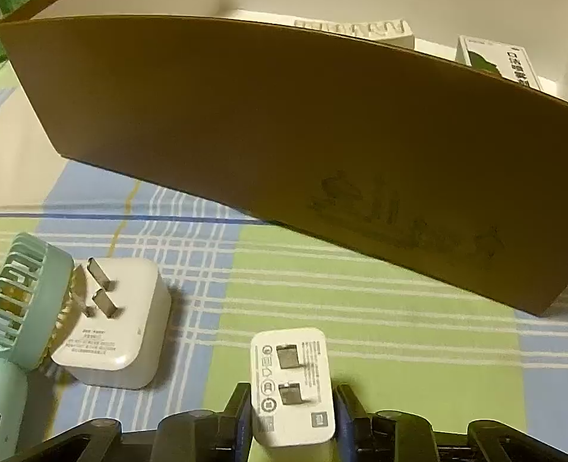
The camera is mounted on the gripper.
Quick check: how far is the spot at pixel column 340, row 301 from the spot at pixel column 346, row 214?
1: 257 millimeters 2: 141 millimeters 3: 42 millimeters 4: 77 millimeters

3

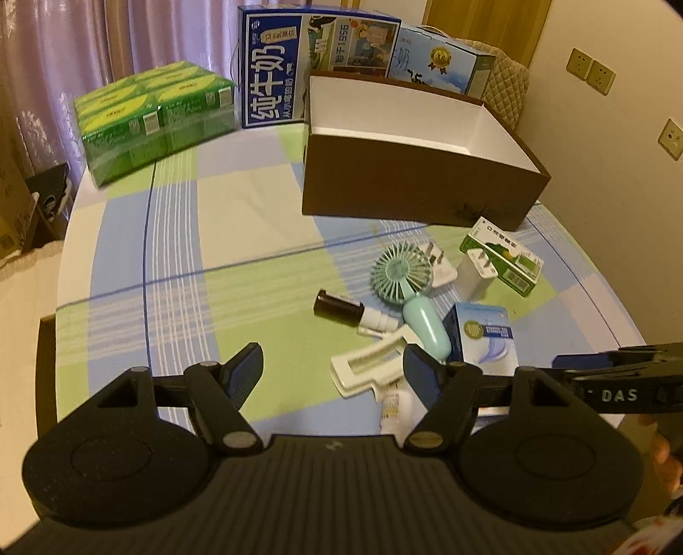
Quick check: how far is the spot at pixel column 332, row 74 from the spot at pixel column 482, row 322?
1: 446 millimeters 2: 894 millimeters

1

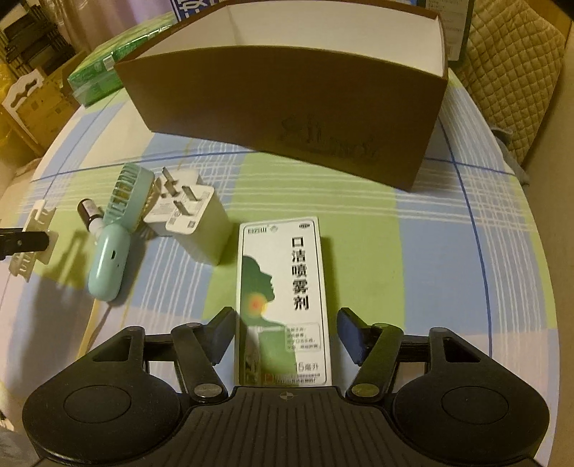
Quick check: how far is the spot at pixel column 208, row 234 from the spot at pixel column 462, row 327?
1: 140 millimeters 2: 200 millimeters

2

